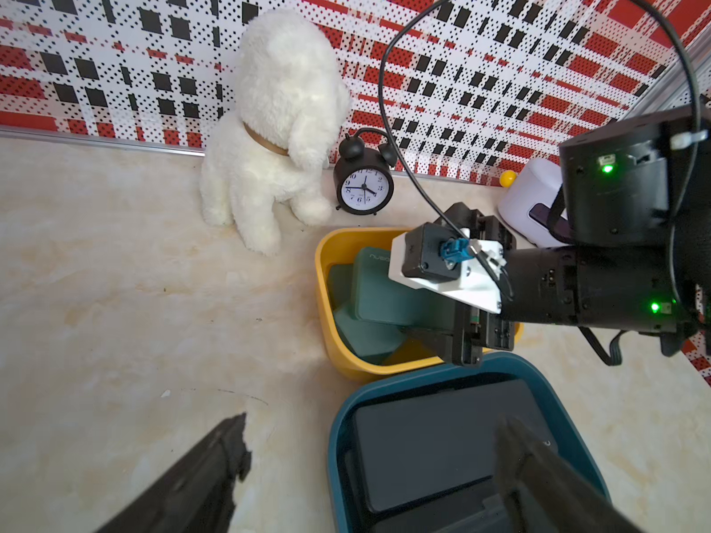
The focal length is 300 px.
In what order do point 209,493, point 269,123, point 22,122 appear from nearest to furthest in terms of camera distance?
point 209,493, point 269,123, point 22,122

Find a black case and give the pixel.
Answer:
[435, 443]

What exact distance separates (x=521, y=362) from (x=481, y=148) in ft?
1.546

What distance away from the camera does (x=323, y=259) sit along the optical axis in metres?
0.337

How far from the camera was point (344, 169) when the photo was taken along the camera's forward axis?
417 mm

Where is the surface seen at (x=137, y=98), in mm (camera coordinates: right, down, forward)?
(-301, -218, 426)

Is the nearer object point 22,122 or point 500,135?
point 22,122

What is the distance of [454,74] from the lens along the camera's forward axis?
19.56 inches

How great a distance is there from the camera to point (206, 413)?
26.8cm

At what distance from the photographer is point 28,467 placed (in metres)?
0.221

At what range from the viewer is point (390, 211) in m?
0.502

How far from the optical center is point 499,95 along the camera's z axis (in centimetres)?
54.3

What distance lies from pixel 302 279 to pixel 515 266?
0.239 metres

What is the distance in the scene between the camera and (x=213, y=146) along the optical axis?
35.0 centimetres

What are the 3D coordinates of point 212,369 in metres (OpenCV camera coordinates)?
(-0.133, 0.090, 0.289)

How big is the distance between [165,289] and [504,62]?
1.952 feet

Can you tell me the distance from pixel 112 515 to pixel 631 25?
2.870 feet

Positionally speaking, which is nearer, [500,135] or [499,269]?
[499,269]
